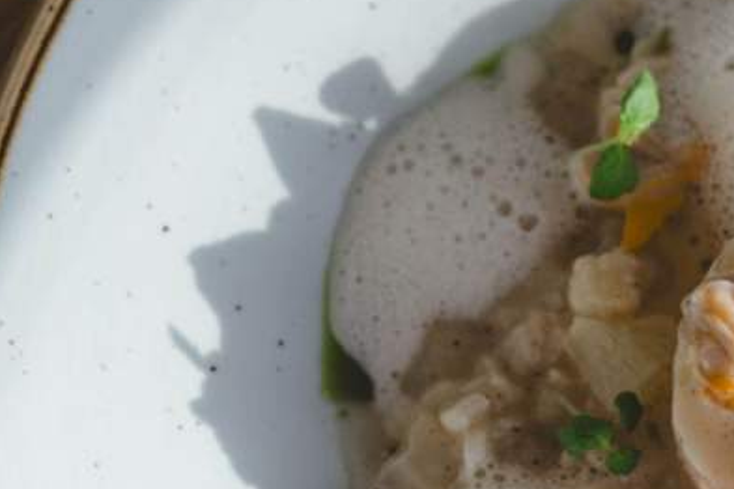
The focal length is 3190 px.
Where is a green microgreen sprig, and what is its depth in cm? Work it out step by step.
Pixel: (626, 137)
Edge pixels: (604, 196), (650, 73)
Size in pixels = √((650 - 604)² + (196 - 73)²) = 131 px
True size ≈ 1.9 cm
Distance = focal length · true size / size in pixels = 3190 · 1.9 / 131 = 46.3 cm
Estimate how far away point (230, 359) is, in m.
0.46
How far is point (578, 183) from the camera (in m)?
0.47
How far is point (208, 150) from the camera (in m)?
0.46
